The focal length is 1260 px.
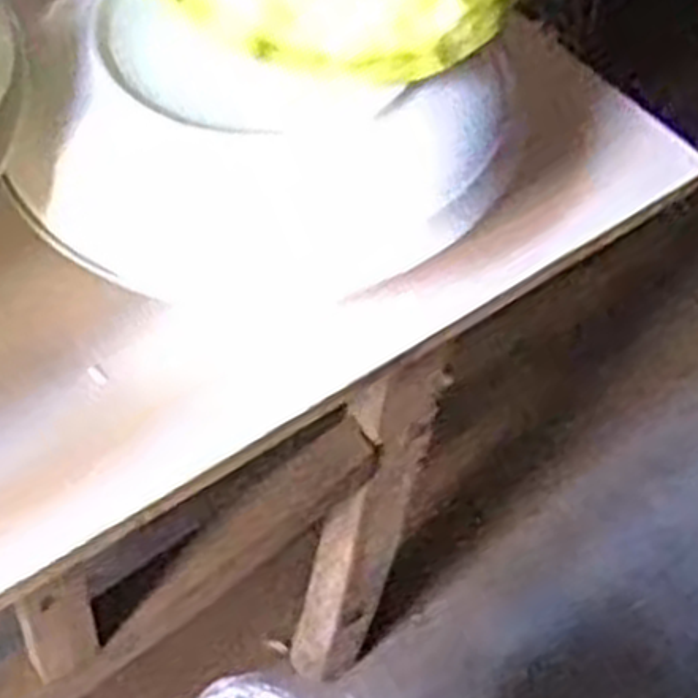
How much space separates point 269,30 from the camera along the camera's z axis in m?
0.420

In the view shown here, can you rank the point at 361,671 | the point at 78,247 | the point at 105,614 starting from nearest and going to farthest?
the point at 78,247, the point at 105,614, the point at 361,671

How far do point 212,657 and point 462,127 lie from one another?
592 mm

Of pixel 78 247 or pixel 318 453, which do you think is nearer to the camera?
pixel 78 247

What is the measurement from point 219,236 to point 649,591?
651 millimetres

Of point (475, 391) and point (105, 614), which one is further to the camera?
point (475, 391)

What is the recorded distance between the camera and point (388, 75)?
1.421ft

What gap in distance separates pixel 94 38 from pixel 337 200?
10.4 centimetres

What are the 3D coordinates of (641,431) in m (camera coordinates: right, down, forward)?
(0.238, 0.069, 1.058)

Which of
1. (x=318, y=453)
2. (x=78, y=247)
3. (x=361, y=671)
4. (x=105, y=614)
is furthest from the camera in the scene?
(x=361, y=671)

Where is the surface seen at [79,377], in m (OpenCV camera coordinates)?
(-0.097, 0.010, 0.452)

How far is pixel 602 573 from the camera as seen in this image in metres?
0.997

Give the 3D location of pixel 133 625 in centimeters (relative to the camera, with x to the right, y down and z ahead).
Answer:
(-10.4, 13.4, 60.0)

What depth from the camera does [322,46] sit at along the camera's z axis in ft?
1.378

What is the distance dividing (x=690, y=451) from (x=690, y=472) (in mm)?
18

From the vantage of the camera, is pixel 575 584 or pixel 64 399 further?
pixel 575 584

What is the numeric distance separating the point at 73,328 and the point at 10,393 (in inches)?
1.29

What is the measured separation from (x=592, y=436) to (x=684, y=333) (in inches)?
5.81

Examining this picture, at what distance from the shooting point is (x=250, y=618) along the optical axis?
0.946 m

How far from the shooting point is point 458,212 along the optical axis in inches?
18.10

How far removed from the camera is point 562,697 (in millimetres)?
950

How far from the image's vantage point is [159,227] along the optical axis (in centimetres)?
45.5

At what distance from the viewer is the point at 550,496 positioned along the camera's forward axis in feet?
3.318
